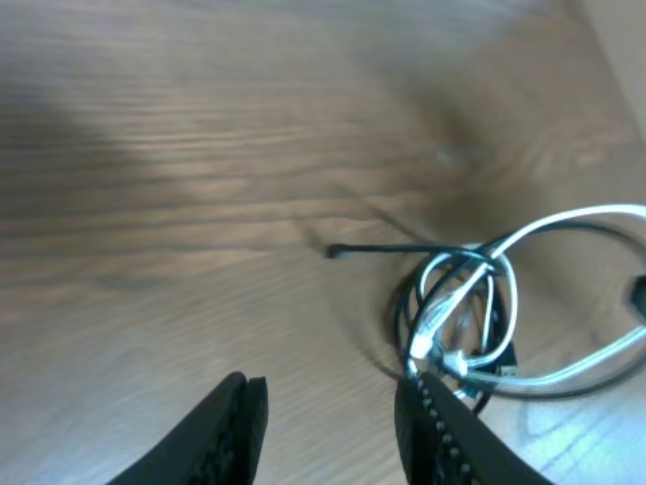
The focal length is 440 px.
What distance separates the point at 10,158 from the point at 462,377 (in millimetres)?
338

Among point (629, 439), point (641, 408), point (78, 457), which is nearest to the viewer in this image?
point (78, 457)

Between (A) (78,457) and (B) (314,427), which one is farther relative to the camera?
(B) (314,427)

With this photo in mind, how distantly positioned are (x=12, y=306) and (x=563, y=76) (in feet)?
2.300

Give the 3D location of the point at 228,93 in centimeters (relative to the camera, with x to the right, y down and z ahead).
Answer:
(-6.7, -10.6, 31.3)

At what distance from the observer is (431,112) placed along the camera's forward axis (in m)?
0.432

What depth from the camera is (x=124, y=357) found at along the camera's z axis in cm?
23.3

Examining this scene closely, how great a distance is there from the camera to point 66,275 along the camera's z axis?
230mm

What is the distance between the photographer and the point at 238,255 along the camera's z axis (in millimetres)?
283

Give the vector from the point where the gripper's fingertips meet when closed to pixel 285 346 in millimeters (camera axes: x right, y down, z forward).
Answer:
(-25, 33, 187)

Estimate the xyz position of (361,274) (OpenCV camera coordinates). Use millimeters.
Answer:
(29, 24, 330)

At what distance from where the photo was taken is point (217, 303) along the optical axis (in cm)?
26.7

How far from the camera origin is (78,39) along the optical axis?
0.268 metres

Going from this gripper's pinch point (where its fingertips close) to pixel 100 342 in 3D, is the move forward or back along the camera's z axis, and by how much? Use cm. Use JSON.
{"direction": "forward", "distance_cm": 13.3}

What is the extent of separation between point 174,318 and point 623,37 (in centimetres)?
84.8

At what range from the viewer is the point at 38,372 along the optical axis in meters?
0.212

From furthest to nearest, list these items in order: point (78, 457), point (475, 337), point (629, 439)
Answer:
point (629, 439) → point (475, 337) → point (78, 457)

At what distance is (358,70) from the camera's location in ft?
1.291

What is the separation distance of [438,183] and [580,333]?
0.236 metres

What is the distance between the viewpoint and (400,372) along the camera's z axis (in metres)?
0.325

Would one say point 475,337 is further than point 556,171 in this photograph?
No

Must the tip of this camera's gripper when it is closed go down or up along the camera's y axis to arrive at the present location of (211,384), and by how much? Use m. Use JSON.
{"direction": "down", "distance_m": 0.048}

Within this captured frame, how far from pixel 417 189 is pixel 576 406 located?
0.888 feet

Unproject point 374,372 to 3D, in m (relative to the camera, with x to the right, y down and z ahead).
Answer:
(0.037, 0.093, 0.312)

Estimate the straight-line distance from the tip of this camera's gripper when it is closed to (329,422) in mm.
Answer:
206

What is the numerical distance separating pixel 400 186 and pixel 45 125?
260mm

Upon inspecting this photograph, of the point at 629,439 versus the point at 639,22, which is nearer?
the point at 629,439
